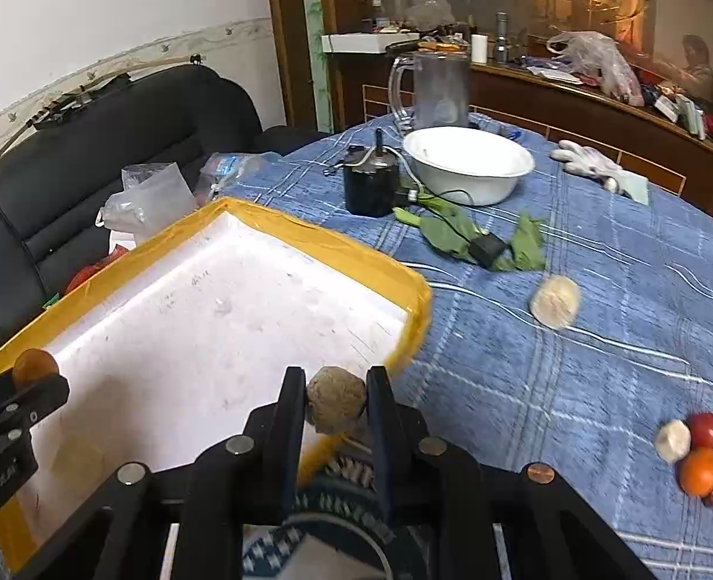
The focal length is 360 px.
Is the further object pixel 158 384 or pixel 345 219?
pixel 345 219

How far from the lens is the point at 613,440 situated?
6.59 inches

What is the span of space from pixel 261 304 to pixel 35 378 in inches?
6.64

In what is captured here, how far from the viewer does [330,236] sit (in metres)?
0.262

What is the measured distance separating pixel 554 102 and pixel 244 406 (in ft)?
2.716

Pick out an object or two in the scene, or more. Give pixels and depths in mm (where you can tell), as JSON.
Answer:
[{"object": "glass jug", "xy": [433, 91]}, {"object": "white glove", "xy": [590, 163], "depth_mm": 416}, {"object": "small black pot", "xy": [371, 187], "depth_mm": 323}, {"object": "white bowl", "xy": [468, 163], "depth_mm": 387}, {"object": "lone pale round fruit", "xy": [555, 301], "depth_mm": 225}, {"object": "rough tan ball", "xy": [336, 399], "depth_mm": 108}]

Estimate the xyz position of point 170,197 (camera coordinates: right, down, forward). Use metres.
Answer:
(-0.343, -0.173, 0.586)

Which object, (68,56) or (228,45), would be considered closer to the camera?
(68,56)

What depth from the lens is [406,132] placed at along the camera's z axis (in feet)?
1.592

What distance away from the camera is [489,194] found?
13.00 inches

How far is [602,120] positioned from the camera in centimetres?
58.6

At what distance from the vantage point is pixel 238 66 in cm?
114.1

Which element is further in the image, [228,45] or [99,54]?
[228,45]

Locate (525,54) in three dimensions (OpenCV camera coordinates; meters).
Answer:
(0.461, -0.621, 0.726)

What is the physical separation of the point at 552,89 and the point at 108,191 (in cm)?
109.8

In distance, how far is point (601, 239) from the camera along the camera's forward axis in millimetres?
308

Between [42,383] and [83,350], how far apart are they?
12.0cm

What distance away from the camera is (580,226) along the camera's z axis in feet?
1.066
